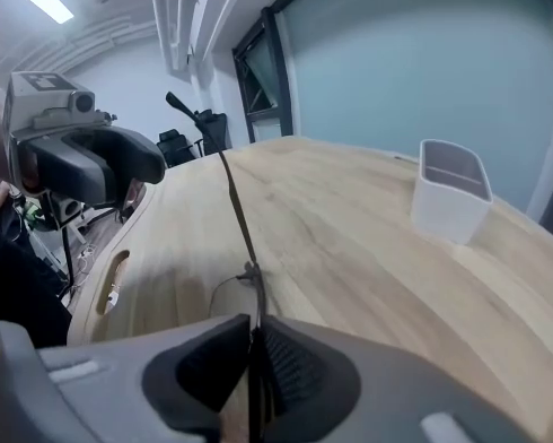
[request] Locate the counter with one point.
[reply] (x=379, y=270)
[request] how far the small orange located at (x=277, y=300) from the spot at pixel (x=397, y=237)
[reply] small orange not visible
